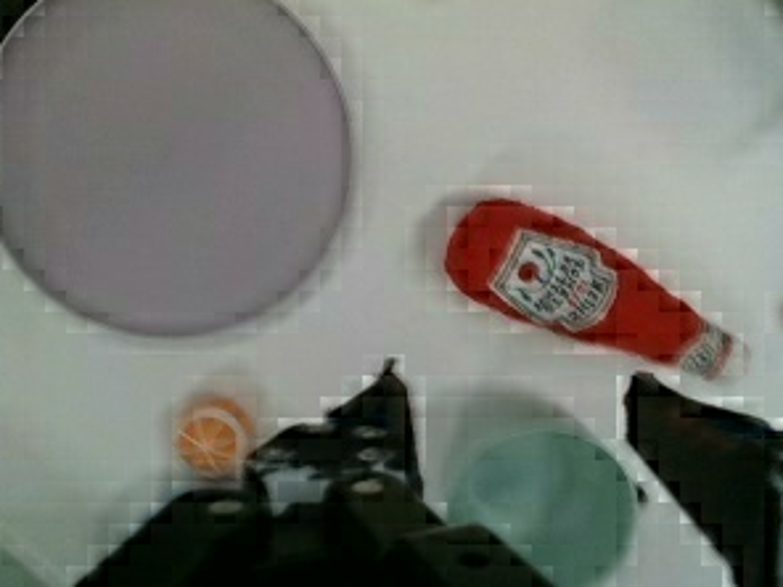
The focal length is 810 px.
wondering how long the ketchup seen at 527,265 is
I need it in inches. Around 8.2 inches.
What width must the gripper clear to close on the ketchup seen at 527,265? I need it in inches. Around 2.4 inches.
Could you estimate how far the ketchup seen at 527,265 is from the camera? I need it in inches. Around 21.3 inches.
